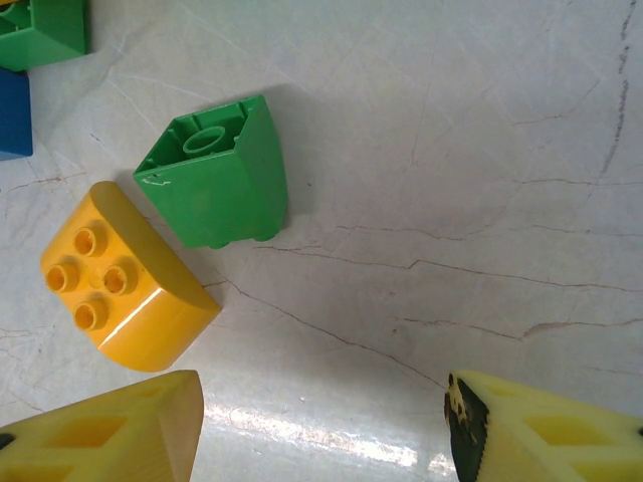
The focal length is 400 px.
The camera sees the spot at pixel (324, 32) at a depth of 12.1 cm.
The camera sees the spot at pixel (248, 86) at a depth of 12.8 cm.
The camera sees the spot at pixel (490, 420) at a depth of 7.0 cm.
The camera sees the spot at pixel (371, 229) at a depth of 11.7 cm.
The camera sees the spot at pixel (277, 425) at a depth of 12.6 cm.
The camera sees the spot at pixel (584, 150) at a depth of 10.1 cm.
